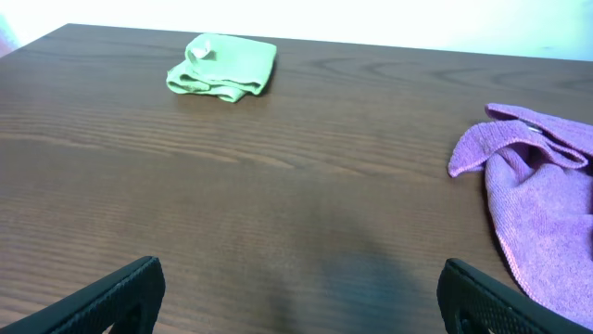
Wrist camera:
[request] How far away from the fingertips is the lime-green cloth seen at (x=225, y=68)?
(a) 18 cm
(b) 173 cm
(c) 39 cm
(d) 82 cm
[reply] (c)
[request] the purple cloth seen at (x=530, y=148) less than 70 cm from the end effector fingertips
(a) Yes
(b) No
[reply] (a)
